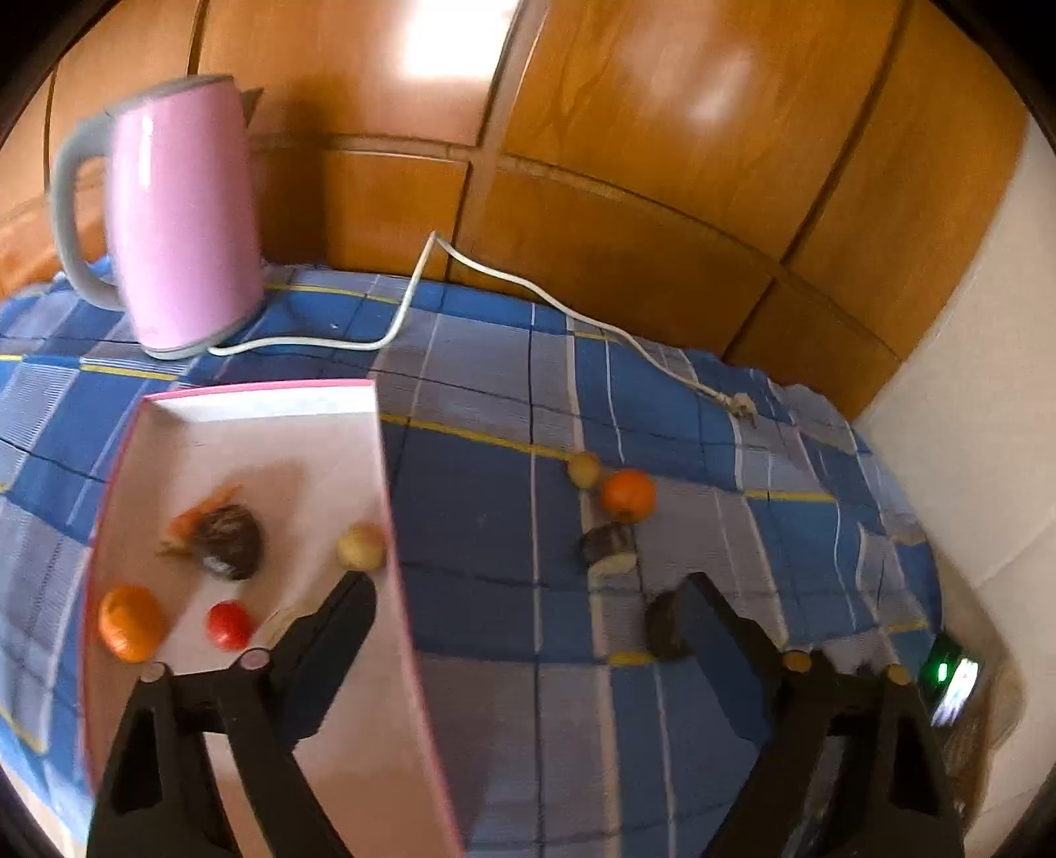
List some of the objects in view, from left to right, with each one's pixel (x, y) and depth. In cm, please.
- dark cylindrical vegetable piece: [227, 542], 16.1 cm
- red tomato: [230, 627], 13.8 cm
- white box: [307, 458], 22.8 cm
- dark cylindrical vegetable piece: [606, 549], 23.1 cm
- orange fruit: [627, 495], 26.0 cm
- dark cylindrical vegetable piece: [664, 641], 21.0 cm

